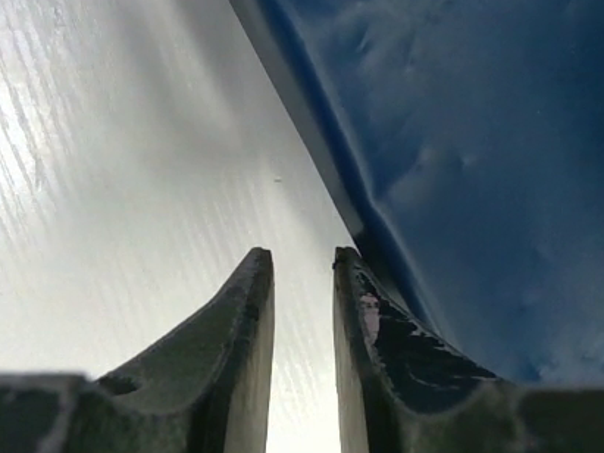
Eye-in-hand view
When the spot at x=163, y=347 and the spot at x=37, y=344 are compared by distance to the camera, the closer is the spot at x=163, y=347.
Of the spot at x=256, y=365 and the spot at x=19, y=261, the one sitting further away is the spot at x=19, y=261.
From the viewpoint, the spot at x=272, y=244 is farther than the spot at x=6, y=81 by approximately 1.5 inches.
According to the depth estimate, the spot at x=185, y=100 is 6.5 inches from the camera.
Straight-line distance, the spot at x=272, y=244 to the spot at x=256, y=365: 3.6 inches.
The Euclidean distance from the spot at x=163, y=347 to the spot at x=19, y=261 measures 4.0 inches.
